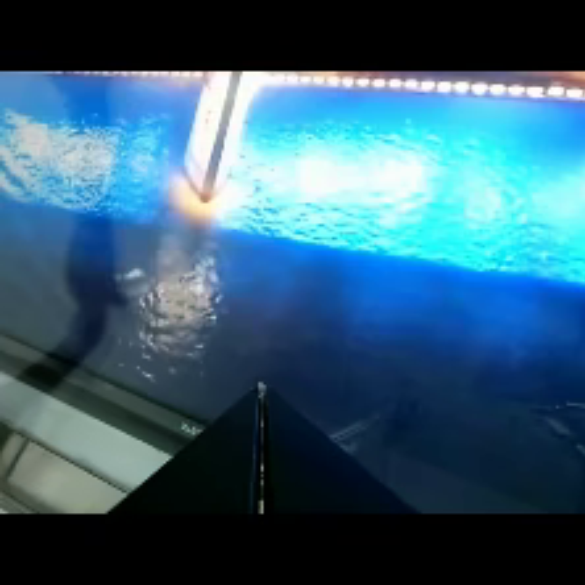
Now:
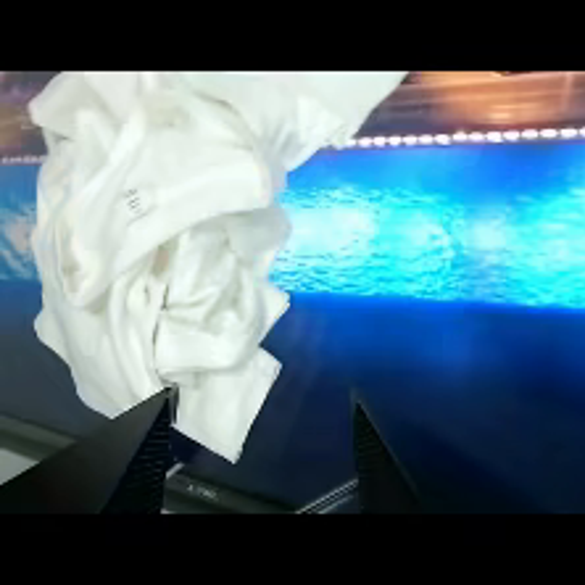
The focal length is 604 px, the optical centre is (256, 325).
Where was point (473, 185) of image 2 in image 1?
[548, 145]
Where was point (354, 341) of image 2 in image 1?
[389, 300]
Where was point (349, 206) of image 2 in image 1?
[404, 154]
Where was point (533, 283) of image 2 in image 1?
out of view
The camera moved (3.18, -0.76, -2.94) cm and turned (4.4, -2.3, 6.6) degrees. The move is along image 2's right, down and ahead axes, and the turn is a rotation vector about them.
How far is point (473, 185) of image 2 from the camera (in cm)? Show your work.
Same point in image 1: (548, 145)
Lens distortion: small
With the camera's turn undone = (548, 145) rotated by (-4.4, 2.3, -6.6) degrees = (552, 158)
Parallax in x = 552 - 473 = 79 px
Pixels from centre = 552 - 256 = 296 px
Depth = (focal length * move right - pixels from centre * move ahead) / parallax = (604 * 3.18 - 296 * (-2.94)) / 79 = (1920.72 - (-870.24)) / 79 = 2790.96 / 79 = 35.3 cm
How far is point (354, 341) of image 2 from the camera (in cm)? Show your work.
Same point in image 1: (389, 300)
Lens distortion: small
With the camera's turn undone = (389, 300) rotated by (-4.4, 2.3, -6.6) degrees = (413, 330)
Parallax in x = 413 - 354 = 59 px
Pixels from centre = 413 - 256 = 157 px
Depth = (focal length * move right - pixels from centre * move ahead) / parallax = (604 * 3.18 - 157 * (-2.94)) / 59 = (1920.72 - (-461.58)) / 59 = 2382.3 / 59 = 40.4 cm
